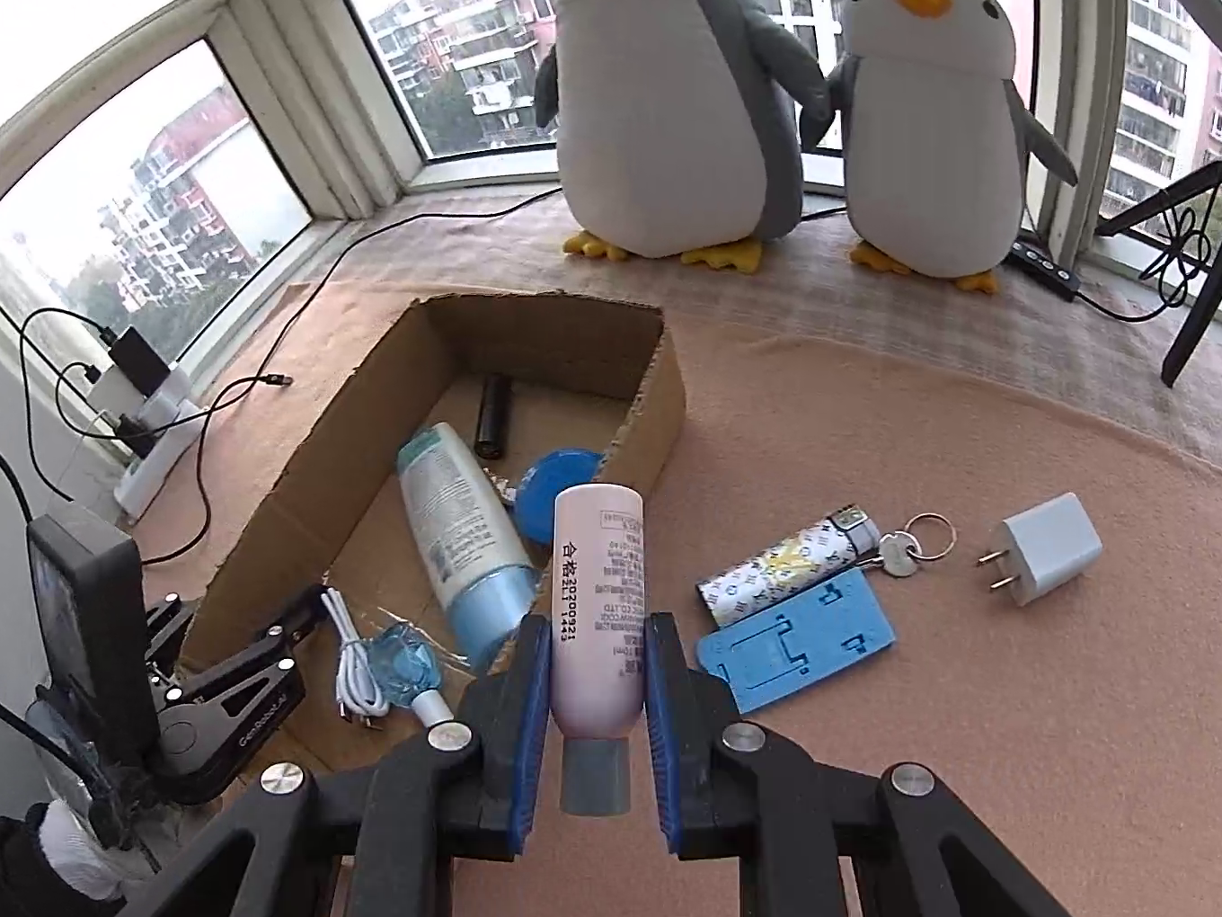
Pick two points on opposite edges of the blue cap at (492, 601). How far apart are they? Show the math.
Physical span: about 4.5 cm
Endpoints: (458, 650), (519, 563)
Apparent span = sqrt((519 - 458)^2 + (650 - 563)^2) = 106 px
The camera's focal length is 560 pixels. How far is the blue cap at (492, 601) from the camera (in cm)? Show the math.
Depth = focal length * physical span / apparent span = 560 * 4.5 / 106 = 23.8 cm
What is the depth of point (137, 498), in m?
0.390
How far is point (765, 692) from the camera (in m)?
0.200
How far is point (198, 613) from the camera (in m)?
0.223
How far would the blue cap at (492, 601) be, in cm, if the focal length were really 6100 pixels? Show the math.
Depth = focal length * physical span / apparent span = 6100 * 4.5 / 106 = 259.0 cm
